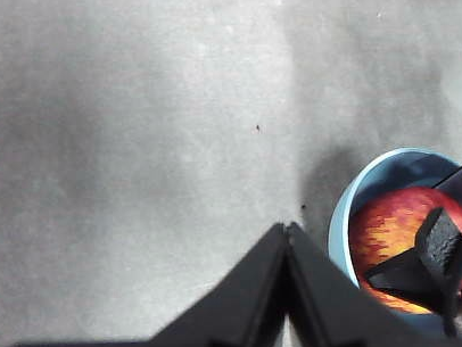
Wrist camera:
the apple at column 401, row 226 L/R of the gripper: right
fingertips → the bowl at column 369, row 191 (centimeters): 20.8
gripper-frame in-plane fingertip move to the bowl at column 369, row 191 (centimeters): right by 5.2, then down by 7.6
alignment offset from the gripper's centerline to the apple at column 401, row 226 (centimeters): right by 6.4, then down by 7.9
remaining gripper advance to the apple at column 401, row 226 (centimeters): 14.9
